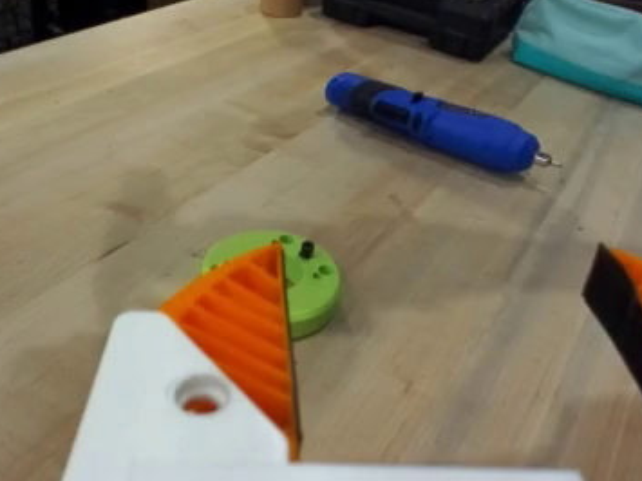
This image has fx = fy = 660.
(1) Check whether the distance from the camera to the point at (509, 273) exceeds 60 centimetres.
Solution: no
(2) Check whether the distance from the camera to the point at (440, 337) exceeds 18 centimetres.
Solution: yes
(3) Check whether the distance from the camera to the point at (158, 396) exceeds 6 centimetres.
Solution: yes
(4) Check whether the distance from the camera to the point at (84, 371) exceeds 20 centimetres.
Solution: yes
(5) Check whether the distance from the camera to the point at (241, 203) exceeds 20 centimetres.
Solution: yes
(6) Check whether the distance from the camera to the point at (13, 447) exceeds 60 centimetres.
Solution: no
